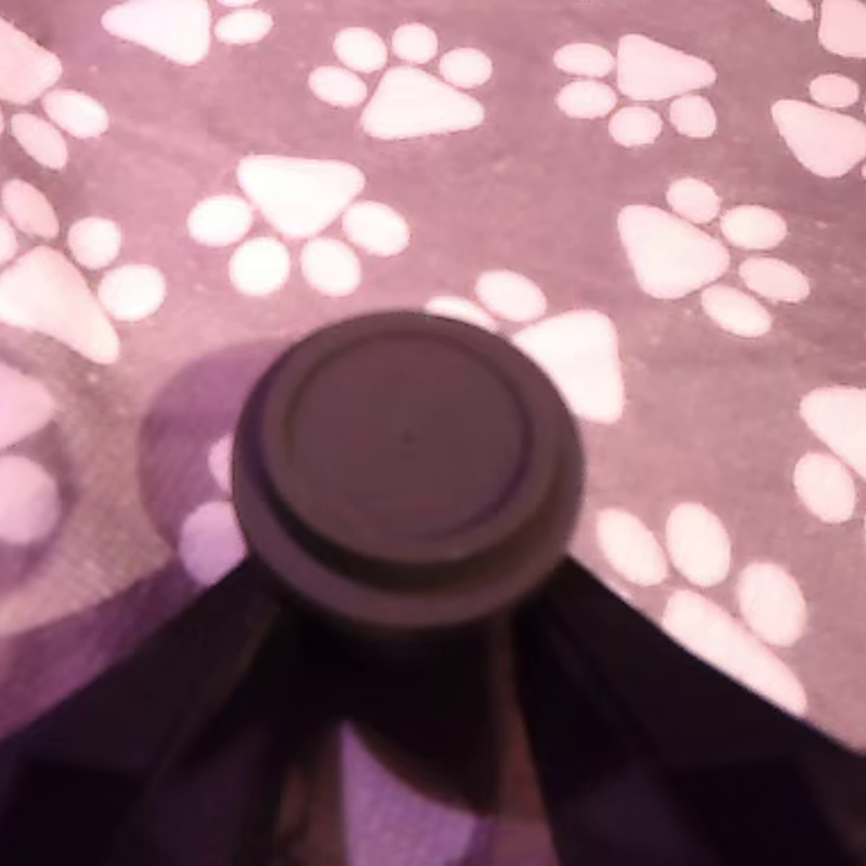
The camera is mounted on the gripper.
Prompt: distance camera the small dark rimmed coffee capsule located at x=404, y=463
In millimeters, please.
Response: 95 mm, roughly.

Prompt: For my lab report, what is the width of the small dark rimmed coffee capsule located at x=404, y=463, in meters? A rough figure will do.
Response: My estimate is 0.03 m.

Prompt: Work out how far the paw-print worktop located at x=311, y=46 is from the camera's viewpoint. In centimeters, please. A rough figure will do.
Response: That's 19 cm.

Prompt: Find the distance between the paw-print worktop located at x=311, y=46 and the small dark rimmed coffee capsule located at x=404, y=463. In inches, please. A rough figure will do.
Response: Close to 5 in.

